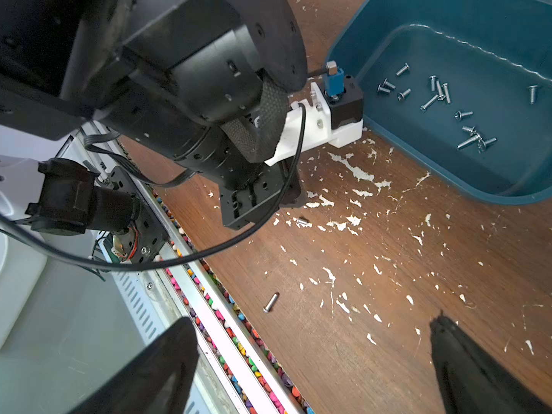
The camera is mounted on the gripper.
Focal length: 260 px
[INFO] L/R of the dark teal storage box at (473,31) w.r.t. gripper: right
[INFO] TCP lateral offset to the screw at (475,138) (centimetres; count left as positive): -17.1
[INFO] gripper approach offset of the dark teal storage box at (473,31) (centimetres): 26.4
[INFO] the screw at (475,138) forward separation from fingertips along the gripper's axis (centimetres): 20.2
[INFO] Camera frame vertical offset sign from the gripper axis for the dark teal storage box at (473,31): up
